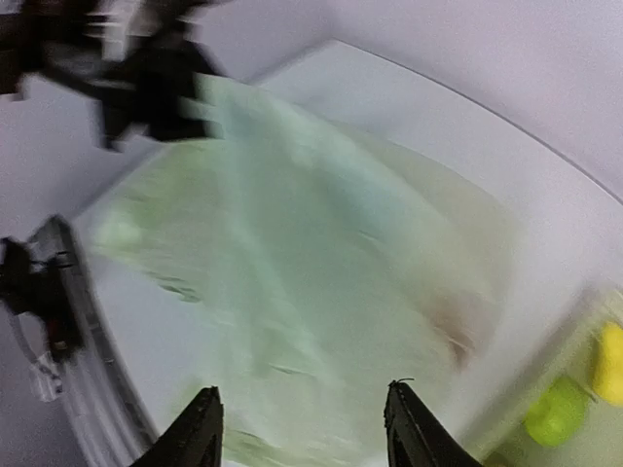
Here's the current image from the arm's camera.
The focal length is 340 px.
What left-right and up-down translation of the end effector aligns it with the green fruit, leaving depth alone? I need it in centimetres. Right: 23.3 cm / down: 16.0 cm
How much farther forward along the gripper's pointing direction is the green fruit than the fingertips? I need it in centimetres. 5.5 cm
